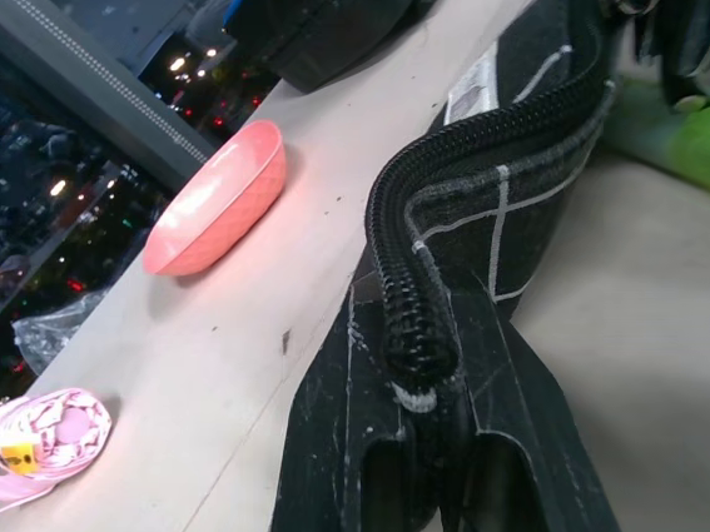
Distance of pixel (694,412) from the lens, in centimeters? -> Roughly 10.3 centimeters
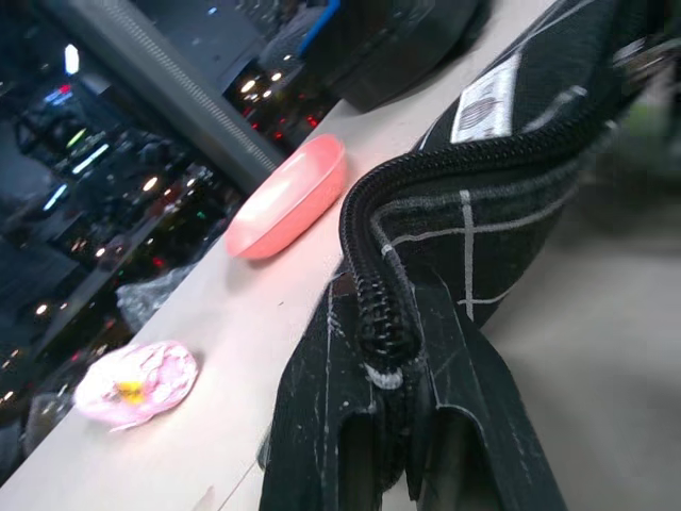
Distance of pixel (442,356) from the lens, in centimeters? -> Roughly 6.2 centimeters
